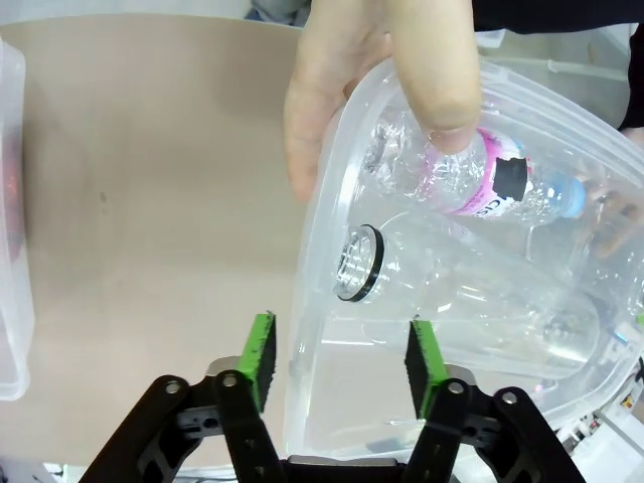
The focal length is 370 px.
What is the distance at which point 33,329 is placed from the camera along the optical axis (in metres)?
0.316

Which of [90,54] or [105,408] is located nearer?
[90,54]

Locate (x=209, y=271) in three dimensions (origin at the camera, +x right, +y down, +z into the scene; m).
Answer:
(-0.116, 0.025, 0.364)

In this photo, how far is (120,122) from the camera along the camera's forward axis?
27.8cm

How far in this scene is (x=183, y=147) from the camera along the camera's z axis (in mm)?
307

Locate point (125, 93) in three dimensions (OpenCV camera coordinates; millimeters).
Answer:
(-174, -135, 269)

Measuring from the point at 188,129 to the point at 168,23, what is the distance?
0.331ft

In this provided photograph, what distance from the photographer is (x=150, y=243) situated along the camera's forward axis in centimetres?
33.1

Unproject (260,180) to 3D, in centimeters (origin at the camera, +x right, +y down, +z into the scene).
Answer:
(-6.0, -6.4, 34.4)

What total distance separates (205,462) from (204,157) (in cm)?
45.7

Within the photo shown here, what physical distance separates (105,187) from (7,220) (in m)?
0.120

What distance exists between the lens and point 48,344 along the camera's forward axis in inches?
12.95

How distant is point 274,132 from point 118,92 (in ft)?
0.497

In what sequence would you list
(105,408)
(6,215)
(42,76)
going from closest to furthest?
1. (42,76)
2. (6,215)
3. (105,408)

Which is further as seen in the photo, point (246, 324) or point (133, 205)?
point (246, 324)

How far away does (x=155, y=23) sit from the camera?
0.830ft

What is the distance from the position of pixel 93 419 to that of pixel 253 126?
429mm

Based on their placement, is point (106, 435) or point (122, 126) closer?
point (122, 126)

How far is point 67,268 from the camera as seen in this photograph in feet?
1.013

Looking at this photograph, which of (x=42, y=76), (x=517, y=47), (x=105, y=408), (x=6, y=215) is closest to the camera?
(x=42, y=76)

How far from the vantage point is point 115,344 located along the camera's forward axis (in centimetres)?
35.8

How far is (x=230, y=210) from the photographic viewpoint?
1.137ft

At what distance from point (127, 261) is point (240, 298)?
12.8 cm
